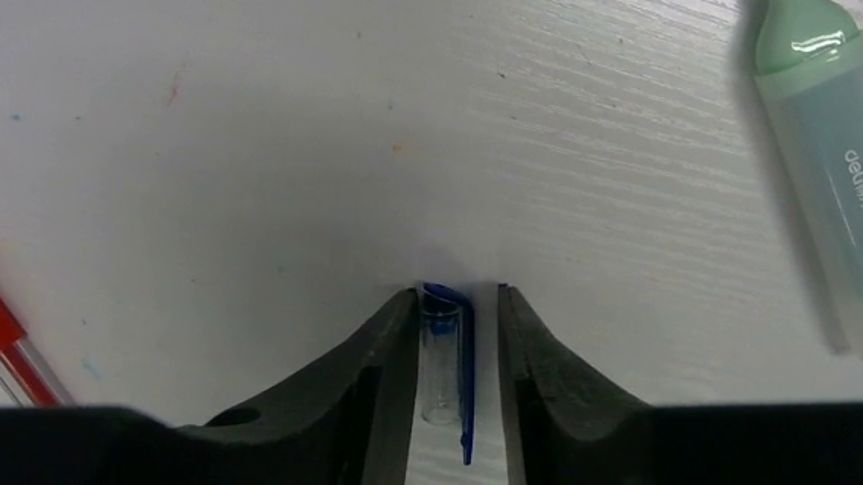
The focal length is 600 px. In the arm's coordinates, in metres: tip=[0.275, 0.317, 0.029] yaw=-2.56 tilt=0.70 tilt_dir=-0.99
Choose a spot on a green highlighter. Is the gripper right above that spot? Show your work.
Green highlighter: at (840, 198)
Where the gripper would land: (457, 301)
Error right in the picture: about 0.089 m
Error up in the picture: about 0.026 m
Picture right, in the arm's axes = (cos(yaw), sin(yaw)) = (cos(-2.56), sin(-2.56)) = (-0.836, -0.549)
Picture up, in the arm's axes = (-sin(yaw), cos(yaw)) = (0.549, -0.836)
Move = error right * picture right + error up * picture up = 0.089 * (-0.836, -0.549) + 0.026 * (0.549, -0.836) = (-0.060, -0.071) m
New position = tip + move = (0.275, 0.317) + (-0.060, -0.071) = (0.215, 0.246) m
Length of the move = sqrt((-0.060)^2 + (-0.071)^2) = 0.093 m
Lined up (within 0.02 m)? 0.093 >= 0.02, so no
